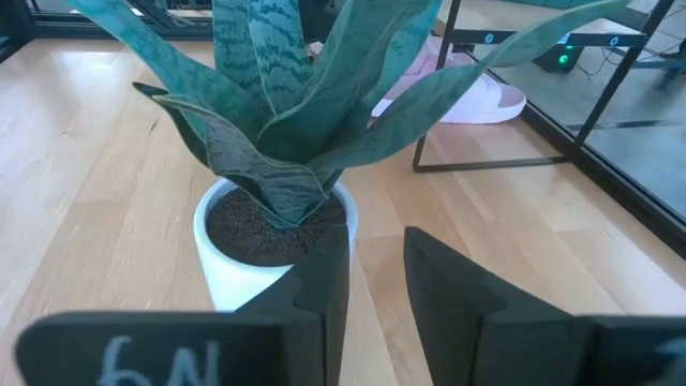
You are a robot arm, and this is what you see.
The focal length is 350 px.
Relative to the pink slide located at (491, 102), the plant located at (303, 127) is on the left in the image.
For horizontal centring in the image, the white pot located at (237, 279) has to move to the right.
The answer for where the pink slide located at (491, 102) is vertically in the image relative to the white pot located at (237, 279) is up.
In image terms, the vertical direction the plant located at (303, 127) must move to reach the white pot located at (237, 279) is down.
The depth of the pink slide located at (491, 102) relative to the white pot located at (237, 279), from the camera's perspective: farther.
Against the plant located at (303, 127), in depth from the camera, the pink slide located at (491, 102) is farther.
